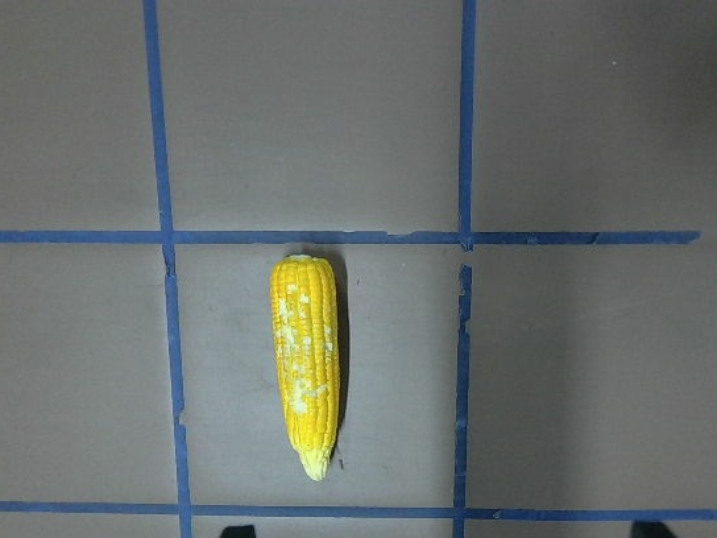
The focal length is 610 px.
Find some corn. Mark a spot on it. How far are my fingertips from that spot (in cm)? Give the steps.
Where the fingertips would meet: at (438, 537), depth ≈ 16.0 cm
Corn: at (303, 302), depth ≈ 45.6 cm
Forward = object depth - fingertip depth = 45.6 - 16.0 = 29.6 cm
Right of the fingertips ≈ -7.9 cm
Down from the fingertips ≈ -6.8 cm
Distance = √(forward² + right² + down²) = √(29.6² + (-7.9)² + (-6.8)²) = 31.4 cm
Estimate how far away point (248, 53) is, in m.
0.464
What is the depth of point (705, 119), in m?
0.466
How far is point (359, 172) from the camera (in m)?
0.480
